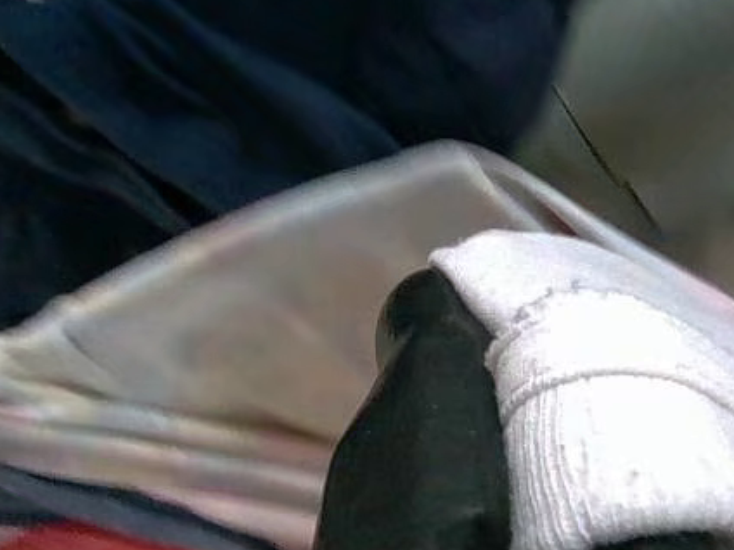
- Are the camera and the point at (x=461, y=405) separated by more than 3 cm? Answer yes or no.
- yes
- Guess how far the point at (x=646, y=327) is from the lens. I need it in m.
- 0.060 m
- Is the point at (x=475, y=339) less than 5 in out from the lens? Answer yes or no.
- yes
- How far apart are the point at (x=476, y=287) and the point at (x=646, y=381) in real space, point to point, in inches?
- 0.8 in
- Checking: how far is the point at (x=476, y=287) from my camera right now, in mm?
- 73 mm
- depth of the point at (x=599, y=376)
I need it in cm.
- 5.8 cm
